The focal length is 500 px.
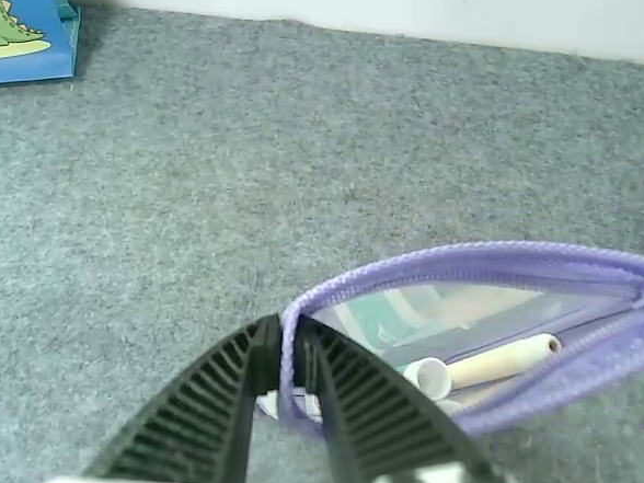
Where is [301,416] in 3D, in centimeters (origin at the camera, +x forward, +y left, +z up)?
(13.1, 0.5, -4.6)

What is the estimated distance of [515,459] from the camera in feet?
0.96

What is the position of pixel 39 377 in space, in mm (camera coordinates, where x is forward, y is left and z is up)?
(308, 175, -84)

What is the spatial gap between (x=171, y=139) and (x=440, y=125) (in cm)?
22.5

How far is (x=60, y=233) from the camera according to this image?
0.35 metres

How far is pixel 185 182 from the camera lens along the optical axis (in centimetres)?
38.4

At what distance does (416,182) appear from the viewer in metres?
0.40

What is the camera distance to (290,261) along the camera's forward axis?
1.165ft

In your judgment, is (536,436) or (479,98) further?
(479,98)

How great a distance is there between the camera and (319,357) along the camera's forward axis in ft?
0.37

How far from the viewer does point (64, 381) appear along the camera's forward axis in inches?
12.10

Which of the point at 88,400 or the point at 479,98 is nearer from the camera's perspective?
the point at 88,400

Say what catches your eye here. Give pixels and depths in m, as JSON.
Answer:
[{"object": "pouch", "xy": [487, 254], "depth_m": 0.146}]

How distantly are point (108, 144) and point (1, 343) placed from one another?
16.7cm

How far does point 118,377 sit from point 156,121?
0.690 feet

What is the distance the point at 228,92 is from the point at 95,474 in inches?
15.27

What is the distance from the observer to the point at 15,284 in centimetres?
33.2

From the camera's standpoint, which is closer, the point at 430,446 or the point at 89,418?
the point at 430,446
